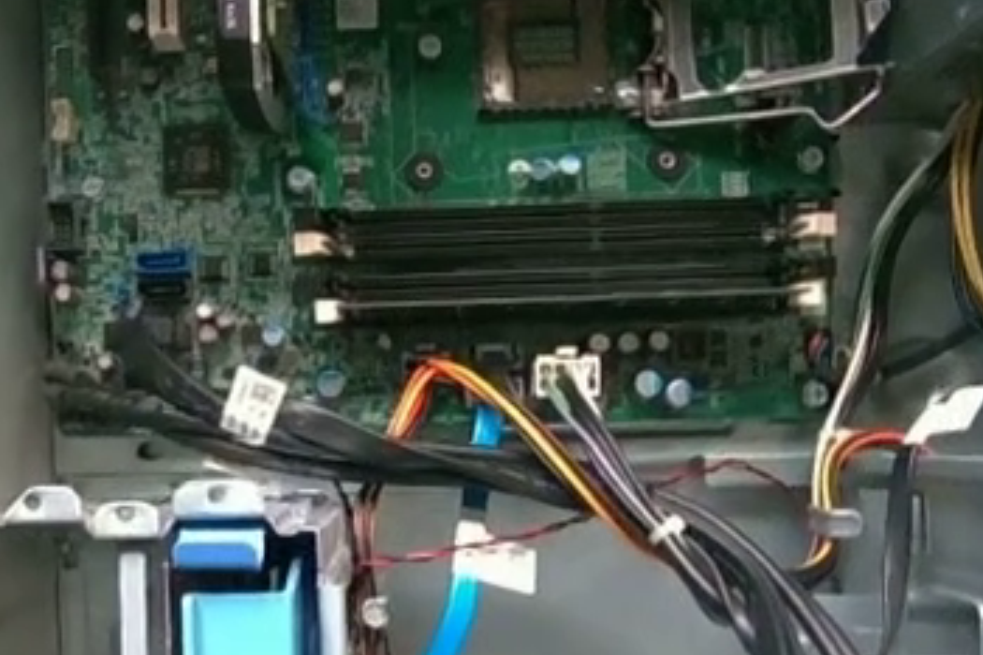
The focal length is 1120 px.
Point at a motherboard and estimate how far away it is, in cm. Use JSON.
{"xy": [459, 63], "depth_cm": 34.6}
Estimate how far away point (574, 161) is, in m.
0.338
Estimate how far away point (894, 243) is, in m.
0.333
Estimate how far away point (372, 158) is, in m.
0.349
